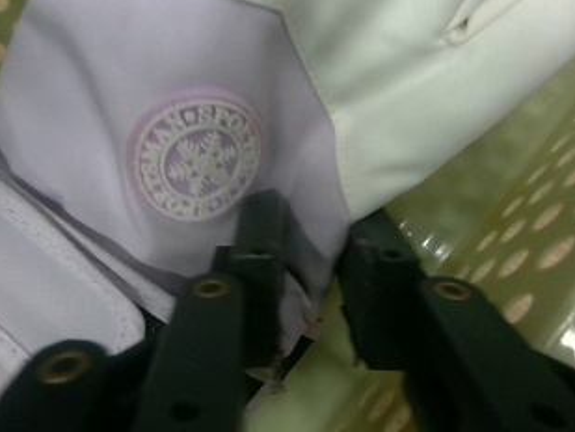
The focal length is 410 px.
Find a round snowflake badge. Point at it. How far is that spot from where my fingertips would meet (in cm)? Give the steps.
Where the fingertips would meet: at (298, 239), depth ≈ 11.2 cm
Round snowflake badge: at (194, 144), depth ≈ 8.7 cm
Ahead = object depth - fingertip depth = 8.7 - 11.2 = -2.5 cm
Right of the fingertips ≈ -2.4 cm
Down from the fingertips ≈ -2.2 cm
Straight-line distance = sqrt(ahead^2 + right^2 + down^2) = sqrt((-2.5)^2 + (-2.4)^2 + (-2.2)^2) = 4.1 cm
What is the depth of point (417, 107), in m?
0.089
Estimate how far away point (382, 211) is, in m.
0.099
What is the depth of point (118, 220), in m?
0.088
